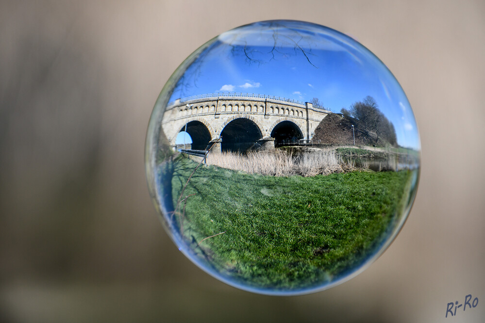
the glass sphere width estimate: 0.080 metres
distance camera to the glass sphere: 0.106 metres
